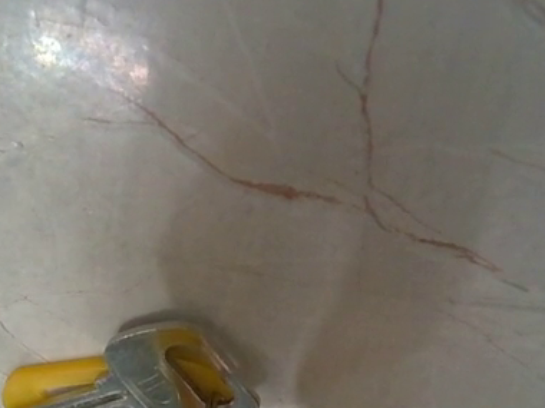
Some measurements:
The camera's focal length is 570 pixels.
how far apart pixel (x=323, y=375) and the silver key located at (x=136, y=388)
(Unit: cm)
3.1
What's the distance from my viewpoint to the silver key located at (x=136, y=388) in cm?
9.1
is pixel (x=323, y=375) closer than 5 cm to the camera
Return a boolean.
false
Measure pixel (x=251, y=93) to pixel (x=23, y=153), straight line. (Unit: cm)
3.1
Could you estimate how far pixel (x=197, y=182) is from the camera in cm?
7.0
How far off is pixel (x=517, y=162) from pixel (x=177, y=185) in cm?
3.9
How much distance separates the camera from pixel (x=517, y=162) in cm?
6.4
What depth does the camera see pixel (x=177, y=185) at in cm?
7.0
